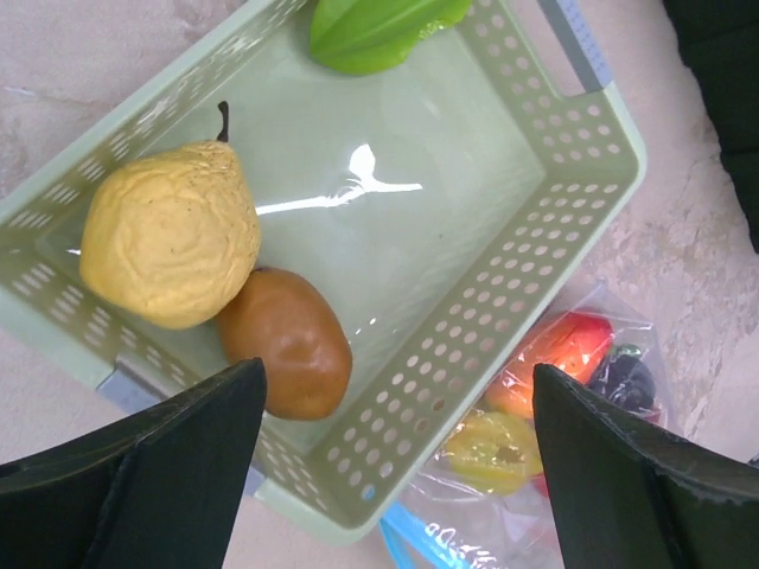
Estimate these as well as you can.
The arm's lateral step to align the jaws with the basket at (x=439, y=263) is 18 millimetres right.
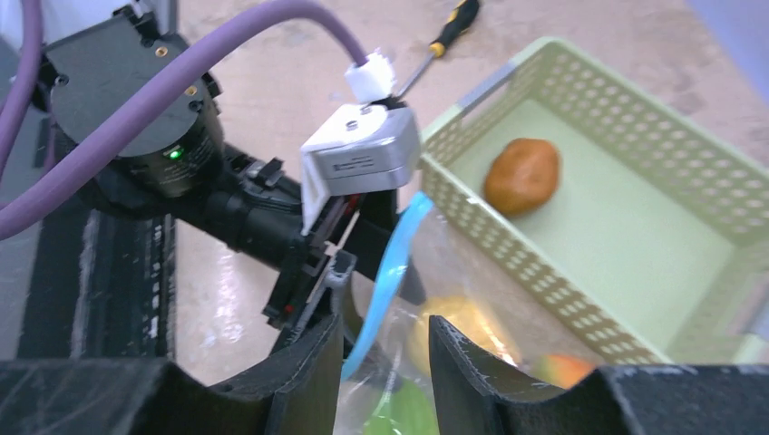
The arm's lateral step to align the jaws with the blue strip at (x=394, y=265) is 5 millimetres right.
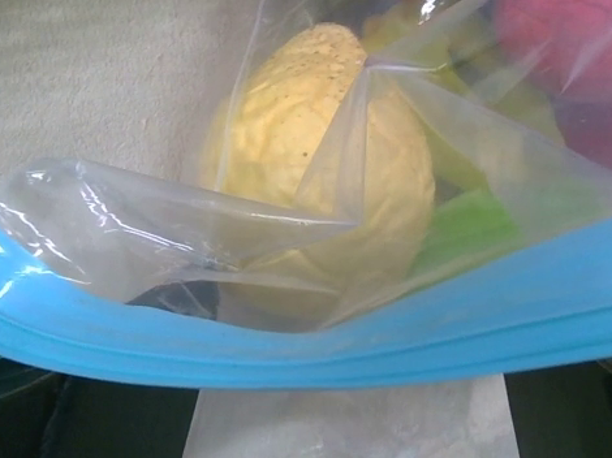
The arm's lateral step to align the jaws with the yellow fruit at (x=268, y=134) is 23 millimetres left.
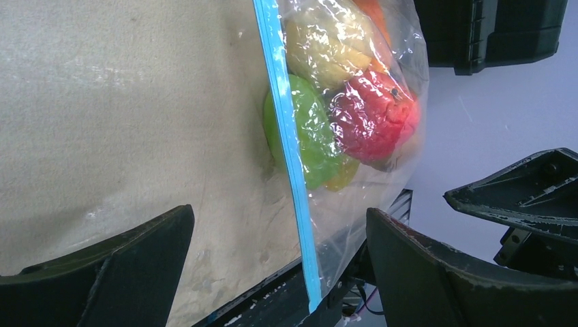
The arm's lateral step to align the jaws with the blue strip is 12 millimetres right.
